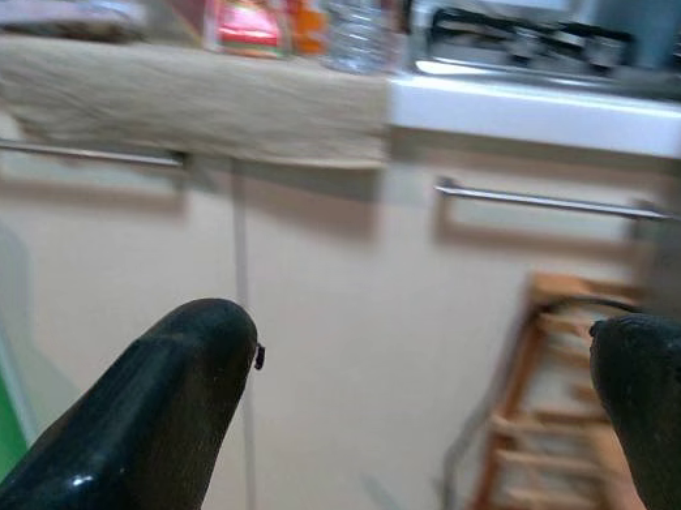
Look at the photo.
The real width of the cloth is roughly 8.2 centimeters.
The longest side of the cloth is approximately 32.7 centimeters.
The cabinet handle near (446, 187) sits 45.9 centimeters from the camera.
